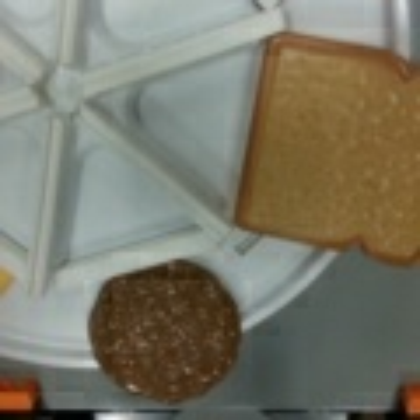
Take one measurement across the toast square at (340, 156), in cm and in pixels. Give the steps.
Real size ≈ 8.0 cm
Opposite edges: (324, 248), (361, 48)
Apparent size = √((361 − 324)² + (248 − 48)²) = 203 px
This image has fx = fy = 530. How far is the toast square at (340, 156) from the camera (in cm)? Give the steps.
Depth = focal length × real size ÷ apparent size = 530 × 8.0 ÷ 203 = 20.9 cm
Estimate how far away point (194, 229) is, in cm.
23.9
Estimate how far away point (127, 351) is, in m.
0.257
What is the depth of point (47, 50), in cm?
20.3
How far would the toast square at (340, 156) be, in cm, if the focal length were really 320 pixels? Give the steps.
Depth = focal length × real size ÷ apparent size = 320 × 8.0 ÷ 203 = 12.6 cm
